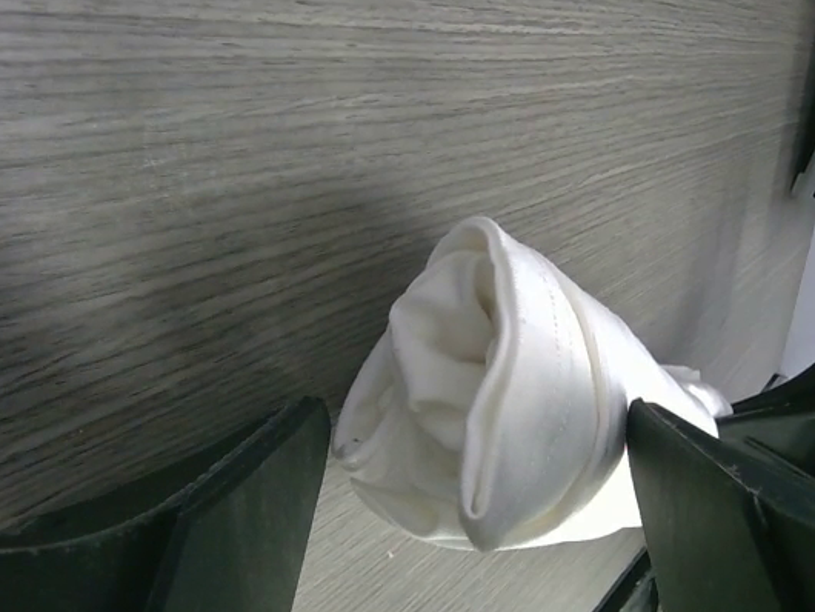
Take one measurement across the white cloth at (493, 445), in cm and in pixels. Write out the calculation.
Actual span ~ 6.7 cm
Edge pixels: (422, 538), (600, 307)
Span in pixels = sqrt((600 - 422)**2 + (538 - 307)**2) = 292 px
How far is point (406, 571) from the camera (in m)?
0.207
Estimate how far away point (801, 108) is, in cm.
46.9
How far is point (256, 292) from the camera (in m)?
0.132
